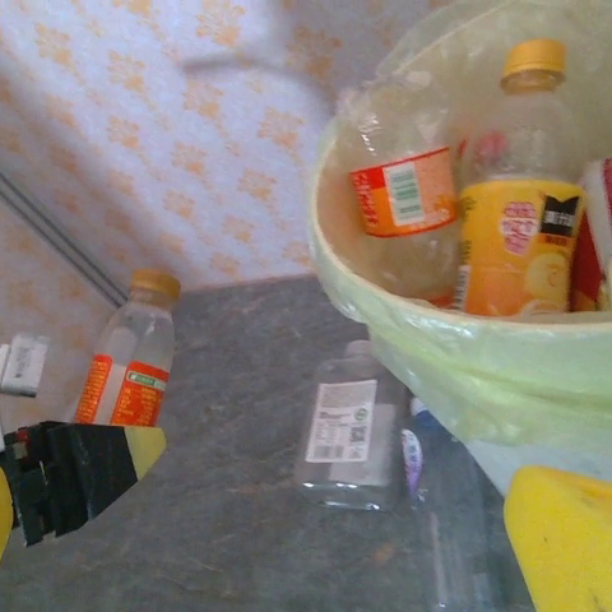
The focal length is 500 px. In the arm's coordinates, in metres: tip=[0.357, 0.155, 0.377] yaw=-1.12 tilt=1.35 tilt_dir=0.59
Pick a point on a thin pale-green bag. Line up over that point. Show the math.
Thin pale-green bag: pixel (482, 352)
Where the gripper would land: below the picture
Error right in the picture ≈ 0.048 m
Error up in the picture ≈ 0.074 m
Picture right, in the arm's axes = (cos(yaw), sin(yaw)) = (cos(-1.12), sin(-1.12)) = (0.436, -0.900)
Picture up, in the arm's axes = (-sin(yaw), cos(yaw)) = (0.900, 0.436)
Move = error right · picture right + error up · picture up = 0.048 · (0.436, -0.900) + 0.074 · (0.900, 0.436) = (0.088, -0.011) m
Goal = tip + move = (0.357, 0.155) + (0.088, -0.011) = (0.445, 0.144) m
Distance to move = √(0.088² + (-0.011)²) = 0.089 m
Already lined up (within 0.02 m)? 0.089 ≥ 0.02, so no
